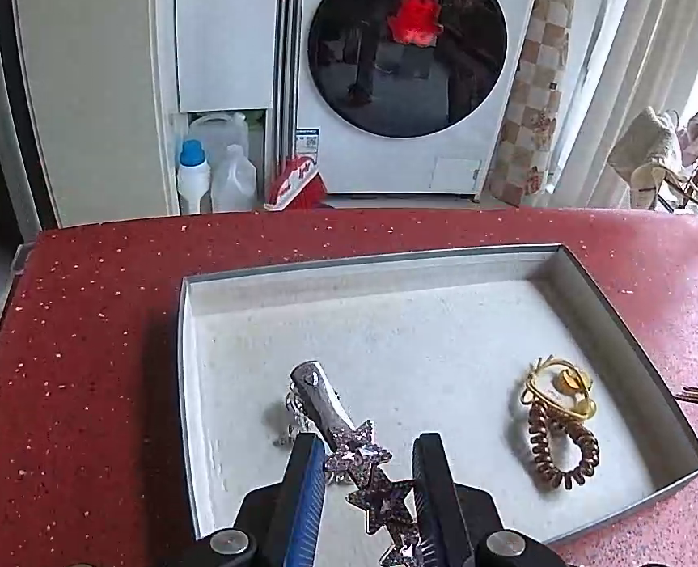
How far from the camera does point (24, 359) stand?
295mm

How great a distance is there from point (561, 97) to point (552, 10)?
28.1cm

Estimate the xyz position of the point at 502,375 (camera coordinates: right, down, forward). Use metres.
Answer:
(0.102, 0.061, 0.317)

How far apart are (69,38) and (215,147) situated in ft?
1.695

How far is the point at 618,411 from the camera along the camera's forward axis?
11.81 inches

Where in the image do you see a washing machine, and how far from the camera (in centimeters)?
[405, 41], 110.7 centimeters

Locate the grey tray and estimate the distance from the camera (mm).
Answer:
(405, 324), 344 mm

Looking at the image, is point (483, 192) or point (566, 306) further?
point (483, 192)

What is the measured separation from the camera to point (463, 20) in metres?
1.084

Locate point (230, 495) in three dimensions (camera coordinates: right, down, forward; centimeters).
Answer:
(-6.4, 11.1, 24.3)

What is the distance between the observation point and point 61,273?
0.359m

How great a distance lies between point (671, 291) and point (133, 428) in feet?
1.542

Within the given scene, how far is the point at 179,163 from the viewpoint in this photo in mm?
1116

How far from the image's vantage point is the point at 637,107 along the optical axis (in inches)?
41.79

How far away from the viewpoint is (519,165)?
1453 millimetres

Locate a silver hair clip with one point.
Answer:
(319, 394)

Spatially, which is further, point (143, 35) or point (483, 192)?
point (483, 192)

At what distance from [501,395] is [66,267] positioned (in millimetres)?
347

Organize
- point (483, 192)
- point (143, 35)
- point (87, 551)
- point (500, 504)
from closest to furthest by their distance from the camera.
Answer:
1. point (87, 551)
2. point (500, 504)
3. point (143, 35)
4. point (483, 192)

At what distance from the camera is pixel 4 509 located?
8.53 inches
